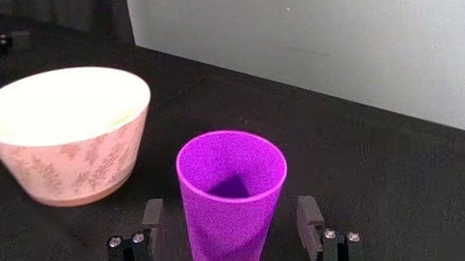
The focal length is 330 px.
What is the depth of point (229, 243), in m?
0.187
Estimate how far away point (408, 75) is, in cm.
66.9
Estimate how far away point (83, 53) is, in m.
0.592
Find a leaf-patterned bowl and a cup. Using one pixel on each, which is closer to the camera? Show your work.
Leaf-patterned bowl: at (64, 128), depth ~ 33.4 cm
Cup: at (231, 171), depth ~ 23.1 cm
Comparison: 23.1 < 33.4
Answer: cup
